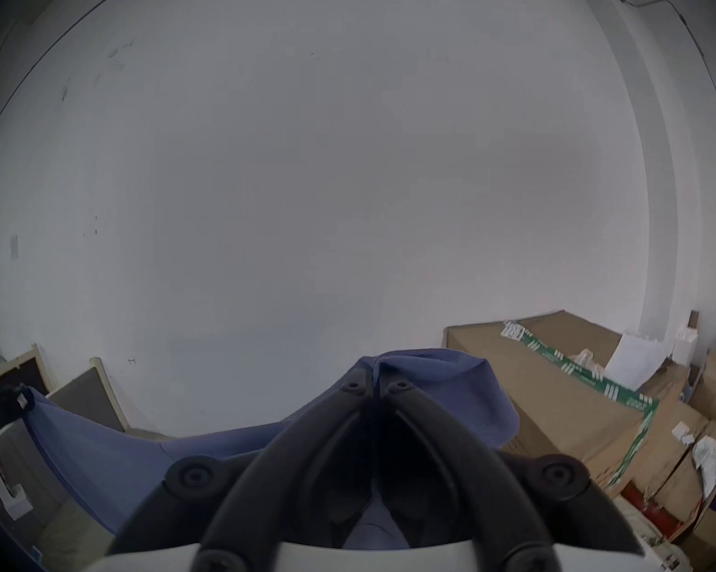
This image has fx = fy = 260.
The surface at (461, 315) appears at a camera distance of 33.2 inches.
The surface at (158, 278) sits 29.1 inches from the camera.
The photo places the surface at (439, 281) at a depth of 31.9 inches.
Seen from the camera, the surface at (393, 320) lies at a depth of 32.5 inches.
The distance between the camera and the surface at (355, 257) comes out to 30.5 inches.
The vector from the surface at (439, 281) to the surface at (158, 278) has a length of 38.3 inches.
